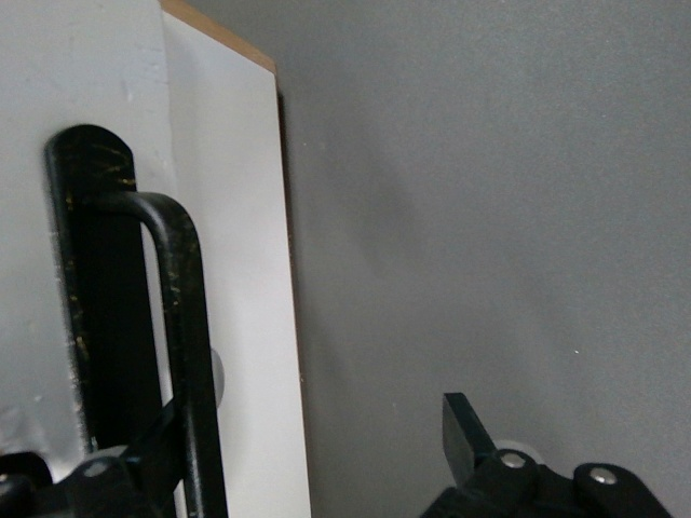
closer one? pixel (382, 282) / pixel (51, 297) Pixel (51, 297)
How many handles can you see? I can see one handle.
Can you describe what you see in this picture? A worn black handle is mounted on a white panel at the left, with a plain grey surface to the right and the black fingers of my gripper along the bottom.
how far away is pixel (537, 244) from the camera in this shot 23.6 cm
Camera-wise, the black handle at (189, 324) or pixel (586, 362), which is closer? The black handle at (189, 324)
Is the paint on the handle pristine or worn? It is worn, with scuffs and chipped spots.
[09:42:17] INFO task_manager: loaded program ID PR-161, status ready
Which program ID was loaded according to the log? PR-161
